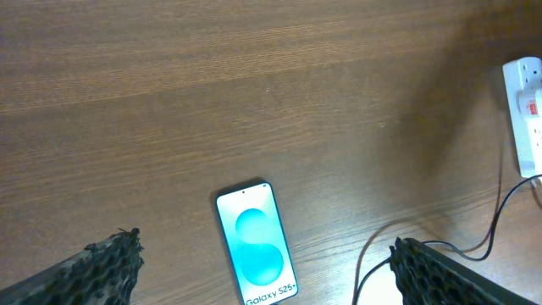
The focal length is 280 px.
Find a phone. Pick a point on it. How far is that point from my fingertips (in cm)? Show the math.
Where the fingertips would meet: at (268, 250), depth ≈ 9.5 cm
Phone: at (249, 216), depth ≈ 35.0 cm
Ahead = object depth − fingertip depth = 35.0 − 9.5 = 25.5 cm
Right of the fingertips ≈ -2.7 cm
Down from the fingertips ≈ 4.7 cm
Distance = √(ahead² + right² + down²) = √(25.5² + (-2.7)² + 4.7²) = 26.1 cm
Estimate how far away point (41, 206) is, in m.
0.301
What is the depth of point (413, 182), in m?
0.426
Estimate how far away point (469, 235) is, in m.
0.453
